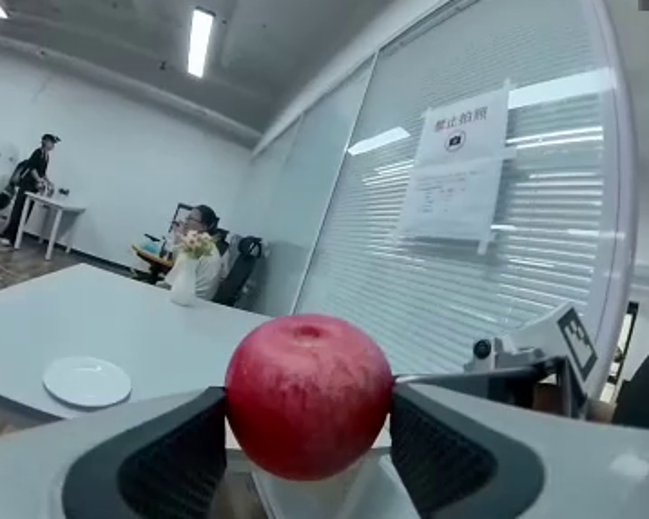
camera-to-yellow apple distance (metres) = not in view
the apple camera range (metres) = 0.078
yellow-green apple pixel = not in frame
